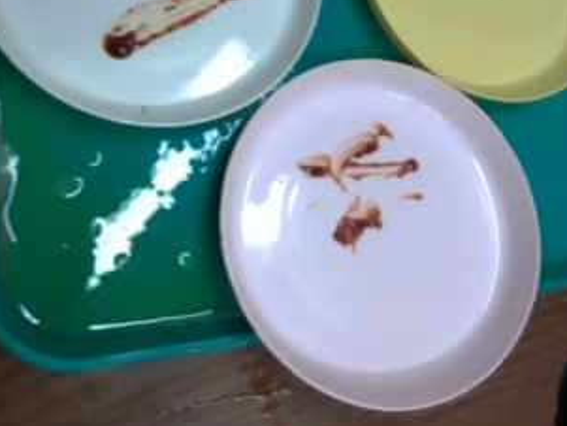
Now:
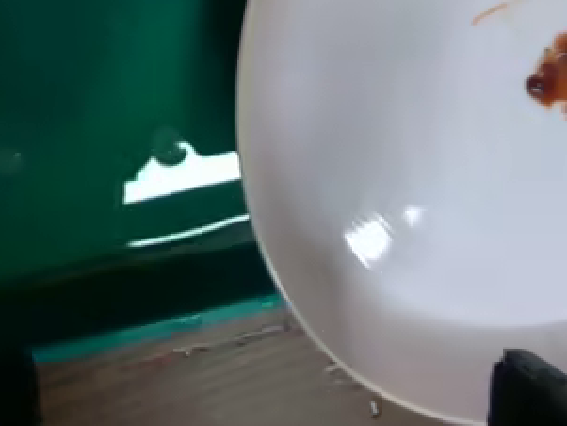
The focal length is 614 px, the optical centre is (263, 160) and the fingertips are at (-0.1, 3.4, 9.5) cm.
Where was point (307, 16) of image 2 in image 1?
[245, 199]
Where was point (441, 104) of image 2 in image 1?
[300, 245]
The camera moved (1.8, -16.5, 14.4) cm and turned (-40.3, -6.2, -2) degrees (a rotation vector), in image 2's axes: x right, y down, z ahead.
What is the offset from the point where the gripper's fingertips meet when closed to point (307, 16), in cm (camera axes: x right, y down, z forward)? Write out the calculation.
In image 1: (245, 199)
Lens distortion: small
Without the rotation = (245, 199) rotated by (40.3, 6.2, 2) degrees = (326, -298)
Shift in y = -298 - 16 = -314 px
Pixels from centre = -298 - 160 = -458 px
Depth = (focal length * move down - pixels from centre * move ahead) / shift = (614 * (-16.5) - (-458) * 14.4) / (-314) = (-10131 - (-6595.2)) / (-314) = -3535.8 / (-314) = 11.3 cm
Right of the camera = (x - centre x) * depth / focal length = (307 - 263) * 11.3 / 614 = 0.8 cm
Down from the camera = (y - centre y) * depth / focal length = (16 - 160) * 11.3 / 614 = -2.7 cm
Offset = (right, down, depth) - fingertips = (0.8, -2.7, 11.3) - (-0.1, 3.4, 9.5) = (0.9, -6.1, 1.8) cm
Between the fingers? no
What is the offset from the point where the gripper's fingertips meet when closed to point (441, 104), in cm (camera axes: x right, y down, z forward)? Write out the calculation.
In image 1: (300, 245)
Lens distortion: small
Without the rotation = (300, 245) rotated by (40.3, 6.2, 2) degrees = (388, -229)
Shift in y = -229 - 104 = -333 px
Pixels from centre = -229 - 160 = -389 px
Depth = (focal length * move down - pixels from centre * move ahead) / shift = (614 * (-16.5) - (-389) * 14.4) / (-333) = (-10131 - (-5601.6)) / (-333) = -4529.4 / (-333) = 13.6 cm
Right of the camera = (x - centre x) * depth / focal length = (441 - 263) * 13.6 / 614 = 3.9 cm
Down from the camera = (y - centre y) * depth / focal length = (104 - 160) * 13.6 / 614 = -1.2 cm
Offset = (right, down, depth) - fingertips = (3.9, -1.2, 13.6) - (-0.1, 3.4, 9.5) = (4.0, -4.6, 4.1) cm
Between the fingers? no
